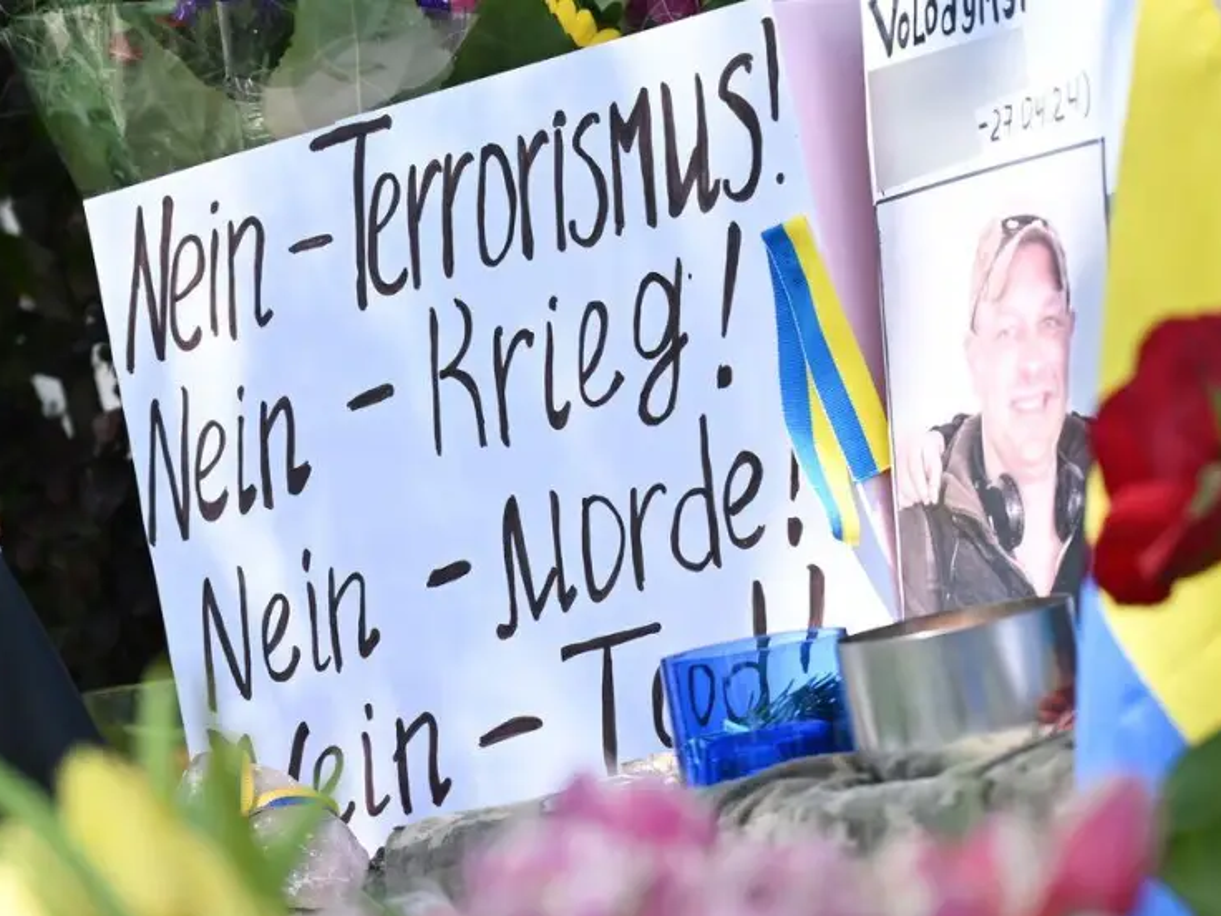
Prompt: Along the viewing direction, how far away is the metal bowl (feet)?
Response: 5 feet

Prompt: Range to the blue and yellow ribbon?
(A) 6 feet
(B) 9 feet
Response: (A) 6 feet

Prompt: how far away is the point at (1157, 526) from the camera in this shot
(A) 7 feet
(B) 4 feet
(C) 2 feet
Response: (B) 4 feet

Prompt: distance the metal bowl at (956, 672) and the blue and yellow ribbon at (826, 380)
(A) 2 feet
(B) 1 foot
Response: (B) 1 foot

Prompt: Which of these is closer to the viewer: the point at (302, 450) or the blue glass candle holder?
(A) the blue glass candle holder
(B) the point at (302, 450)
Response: (A) the blue glass candle holder

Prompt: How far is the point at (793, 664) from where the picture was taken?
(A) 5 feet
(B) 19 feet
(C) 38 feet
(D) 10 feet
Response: (A) 5 feet

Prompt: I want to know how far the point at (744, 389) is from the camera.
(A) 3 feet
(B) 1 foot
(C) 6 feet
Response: (C) 6 feet

